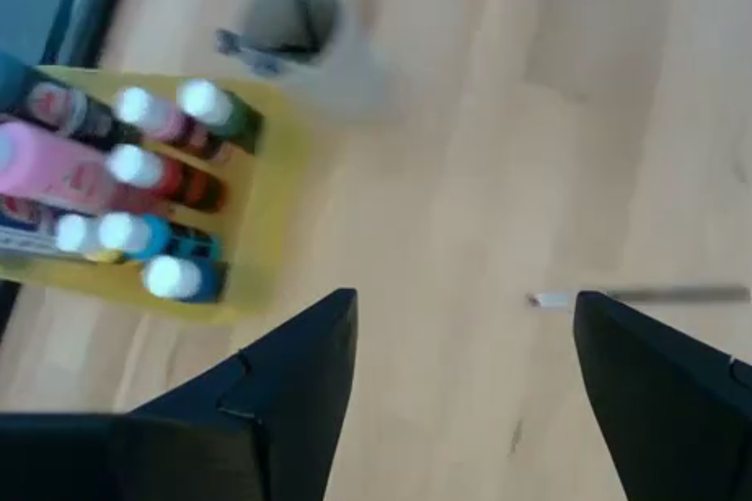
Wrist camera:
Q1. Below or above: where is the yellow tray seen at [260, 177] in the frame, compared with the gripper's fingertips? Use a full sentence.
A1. The yellow tray seen at [260, 177] appears above the gripper's fingertips in the frame.

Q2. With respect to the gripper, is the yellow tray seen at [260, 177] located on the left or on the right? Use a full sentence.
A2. Measured against the claw, the yellow tray seen at [260, 177] lies left.

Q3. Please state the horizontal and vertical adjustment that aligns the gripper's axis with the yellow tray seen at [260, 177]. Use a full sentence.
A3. The alignment correction needed for the yellow tray seen at [260, 177] in the gripper frame is 13.4 cm to the left and 5.4 cm down.

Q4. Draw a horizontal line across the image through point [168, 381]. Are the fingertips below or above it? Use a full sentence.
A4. The fingertips appear above point [168, 381] in the image.

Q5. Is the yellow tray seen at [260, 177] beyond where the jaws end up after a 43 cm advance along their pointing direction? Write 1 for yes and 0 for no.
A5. 0

